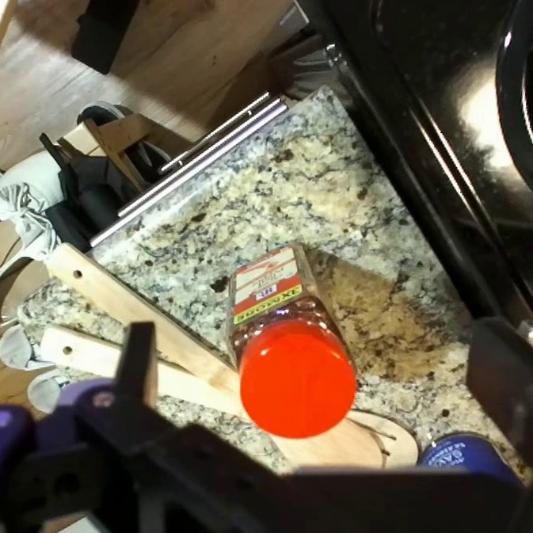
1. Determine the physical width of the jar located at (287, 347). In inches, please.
2.1 inches, roughly.
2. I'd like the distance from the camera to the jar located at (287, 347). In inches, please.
Looks like 10.7 inches.
